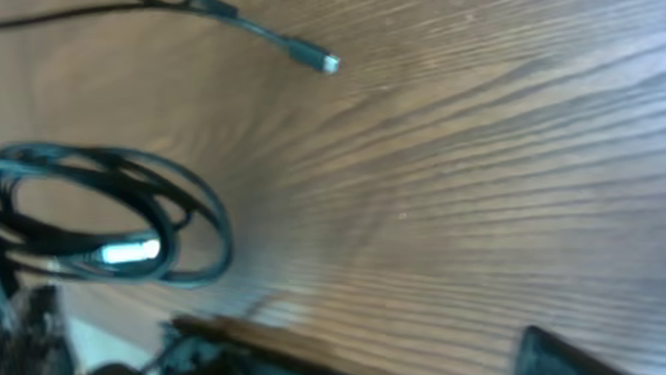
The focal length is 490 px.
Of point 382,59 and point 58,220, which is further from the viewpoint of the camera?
point 58,220

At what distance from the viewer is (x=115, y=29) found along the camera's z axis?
56.3 cm

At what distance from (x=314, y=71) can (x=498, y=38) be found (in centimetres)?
13.8

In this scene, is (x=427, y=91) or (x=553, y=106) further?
(x=427, y=91)

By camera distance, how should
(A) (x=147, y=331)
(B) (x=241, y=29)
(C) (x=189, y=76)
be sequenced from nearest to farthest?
(B) (x=241, y=29)
(C) (x=189, y=76)
(A) (x=147, y=331)

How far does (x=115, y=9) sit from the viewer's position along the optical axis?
1.827 feet

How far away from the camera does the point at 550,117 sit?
26.0 cm

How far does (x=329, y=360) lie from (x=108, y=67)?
446 mm

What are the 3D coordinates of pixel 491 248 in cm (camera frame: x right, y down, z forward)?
(8.9, 3.5, 29.2)

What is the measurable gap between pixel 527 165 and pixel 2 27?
2.870 ft

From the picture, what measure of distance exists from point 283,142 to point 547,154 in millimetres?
199

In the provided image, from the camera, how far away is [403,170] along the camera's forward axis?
32.3 cm

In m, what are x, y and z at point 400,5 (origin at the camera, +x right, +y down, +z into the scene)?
(0.041, -0.114, 0.307)

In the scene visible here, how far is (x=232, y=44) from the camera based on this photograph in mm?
419

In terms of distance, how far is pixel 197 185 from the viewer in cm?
48.6

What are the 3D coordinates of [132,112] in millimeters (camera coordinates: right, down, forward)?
(-238, -89, 560)

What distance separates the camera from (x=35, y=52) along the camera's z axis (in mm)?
765

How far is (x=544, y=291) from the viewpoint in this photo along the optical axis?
27.6 cm

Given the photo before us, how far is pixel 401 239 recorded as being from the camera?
33.2 centimetres

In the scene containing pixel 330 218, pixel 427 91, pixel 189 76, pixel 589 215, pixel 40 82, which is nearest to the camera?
pixel 589 215

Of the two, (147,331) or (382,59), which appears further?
(147,331)

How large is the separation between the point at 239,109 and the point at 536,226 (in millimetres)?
259

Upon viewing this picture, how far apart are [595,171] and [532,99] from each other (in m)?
0.047
